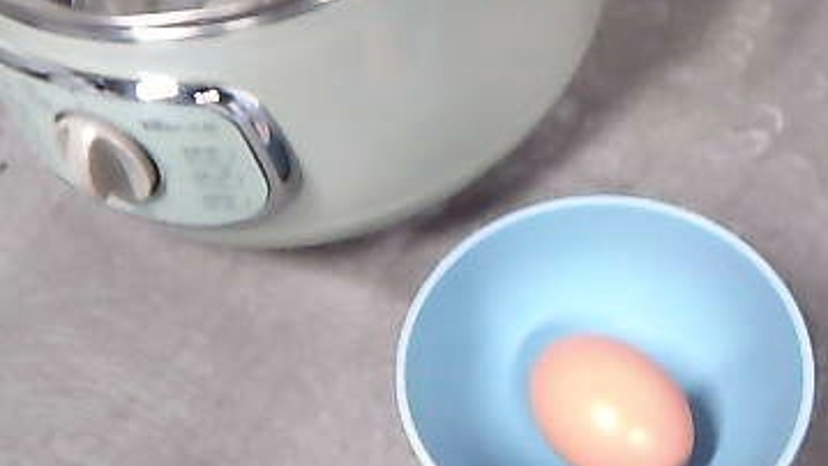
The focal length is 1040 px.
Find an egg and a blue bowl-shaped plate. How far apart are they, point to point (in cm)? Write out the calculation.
Egg: pixel (610, 411), depth ≈ 32.3 cm
Blue bowl-shaped plate: pixel (646, 273), depth ≈ 34.9 cm
Gap across the image ≈ 4.9 cm
Depth gap = 34.9 - 32.3 = 2.6 cm
Total distance = sqrt(gap across the image^2 + depth gap^2) = sqrt(4.9^2 + 2.6^2) = 5.5 cm
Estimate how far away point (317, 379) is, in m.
0.396
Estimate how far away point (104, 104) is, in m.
0.339
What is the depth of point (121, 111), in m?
0.339
